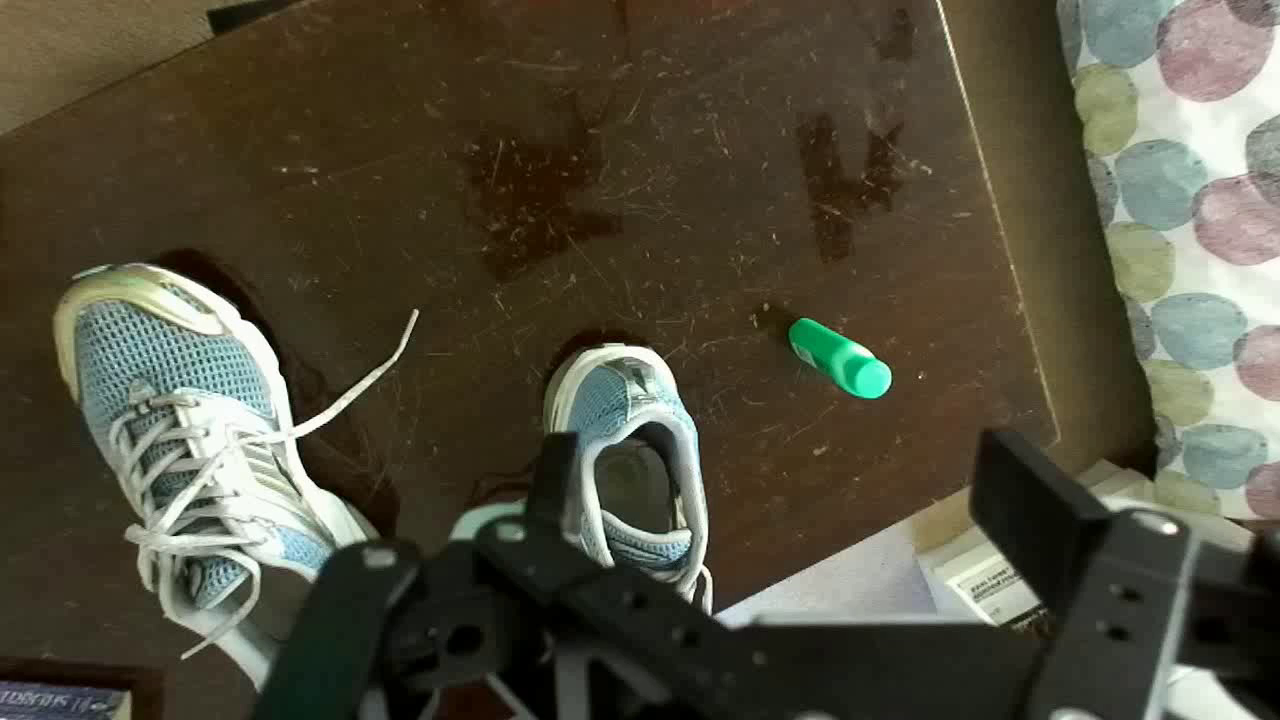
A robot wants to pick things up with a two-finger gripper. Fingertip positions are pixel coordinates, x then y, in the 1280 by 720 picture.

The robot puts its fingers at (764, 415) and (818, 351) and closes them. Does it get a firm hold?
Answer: No

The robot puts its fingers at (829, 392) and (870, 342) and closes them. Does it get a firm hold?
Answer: Yes

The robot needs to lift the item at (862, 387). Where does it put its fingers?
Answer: [[816, 390], [867, 332]]

